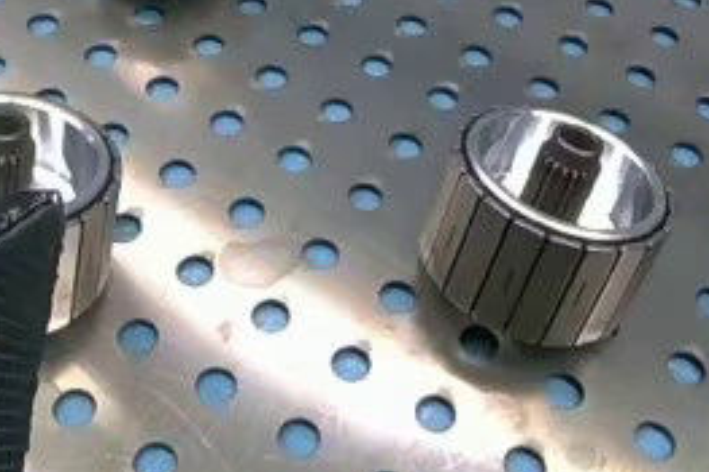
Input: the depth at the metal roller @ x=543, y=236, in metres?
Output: 0.178
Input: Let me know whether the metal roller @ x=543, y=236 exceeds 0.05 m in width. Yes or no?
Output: No.
